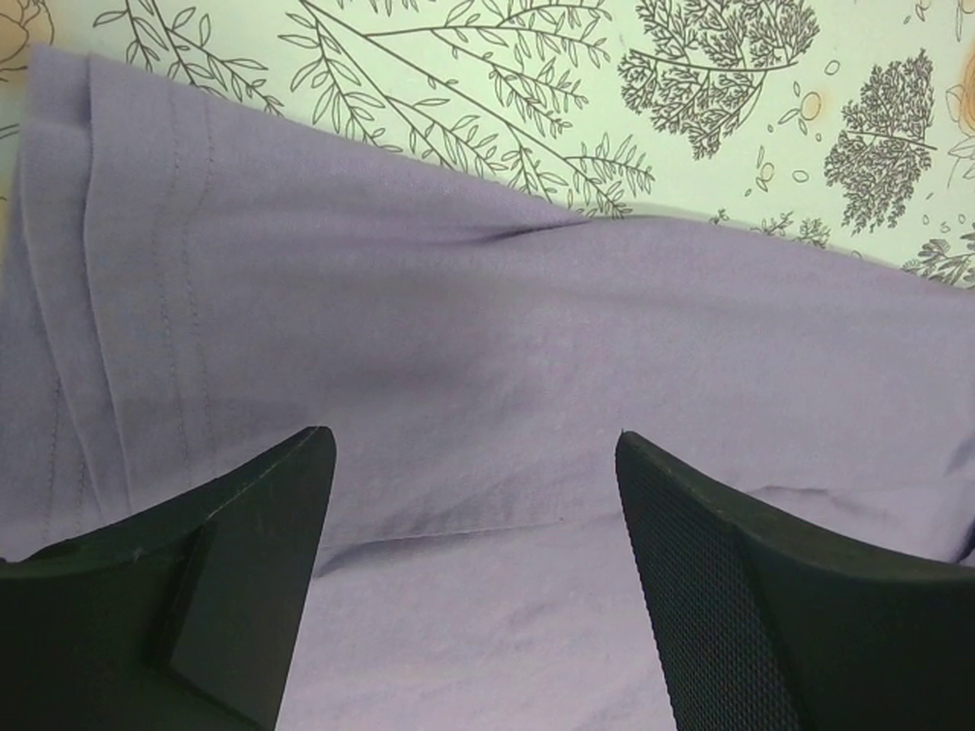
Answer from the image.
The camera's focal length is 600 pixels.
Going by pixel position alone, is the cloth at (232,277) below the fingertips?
no

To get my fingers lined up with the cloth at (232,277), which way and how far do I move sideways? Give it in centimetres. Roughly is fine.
left by 6 cm

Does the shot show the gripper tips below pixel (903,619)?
no

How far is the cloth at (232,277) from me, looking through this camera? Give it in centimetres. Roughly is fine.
approximately 15 cm

